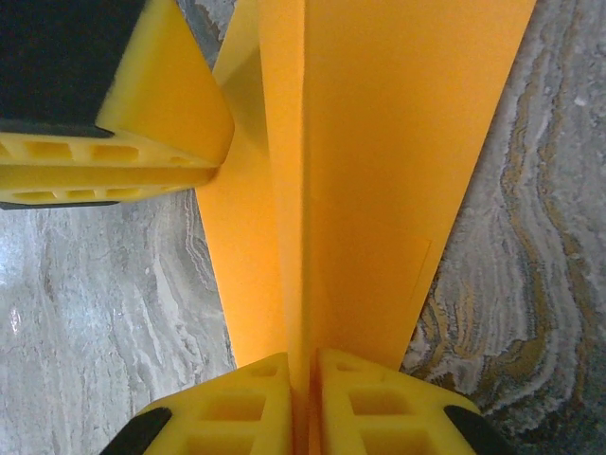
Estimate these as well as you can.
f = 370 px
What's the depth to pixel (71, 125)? roughly 67 mm
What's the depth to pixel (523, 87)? roughly 80 mm
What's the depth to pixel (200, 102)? roughly 93 mm
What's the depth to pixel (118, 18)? roughly 73 mm
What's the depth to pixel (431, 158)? roughly 87 mm
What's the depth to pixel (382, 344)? roughly 88 mm
